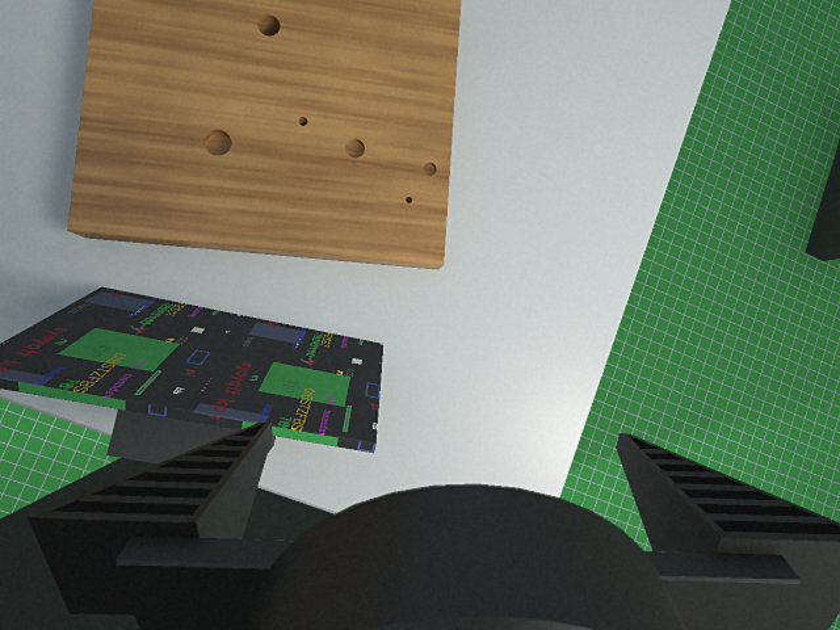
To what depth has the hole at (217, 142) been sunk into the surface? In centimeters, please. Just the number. 0.8
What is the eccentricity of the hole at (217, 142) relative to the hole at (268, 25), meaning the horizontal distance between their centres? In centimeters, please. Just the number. 7.7
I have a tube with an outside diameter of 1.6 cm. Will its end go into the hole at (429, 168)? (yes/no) no
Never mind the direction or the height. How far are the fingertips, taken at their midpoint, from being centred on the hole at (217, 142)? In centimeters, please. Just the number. 17.4
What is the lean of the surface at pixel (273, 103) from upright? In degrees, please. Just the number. 90
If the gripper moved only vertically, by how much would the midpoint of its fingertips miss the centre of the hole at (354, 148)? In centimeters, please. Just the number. 14.3
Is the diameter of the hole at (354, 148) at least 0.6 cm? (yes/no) yes
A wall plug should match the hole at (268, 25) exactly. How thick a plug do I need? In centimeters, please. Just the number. 1.3
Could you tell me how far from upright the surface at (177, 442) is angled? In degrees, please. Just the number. 90
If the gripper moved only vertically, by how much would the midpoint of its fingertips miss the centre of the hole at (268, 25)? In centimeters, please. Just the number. 22.5
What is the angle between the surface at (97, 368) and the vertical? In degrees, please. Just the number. 26
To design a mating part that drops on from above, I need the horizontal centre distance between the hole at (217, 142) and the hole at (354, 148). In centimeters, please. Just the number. 7.8
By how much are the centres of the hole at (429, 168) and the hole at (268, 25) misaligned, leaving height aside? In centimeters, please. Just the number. 12.6
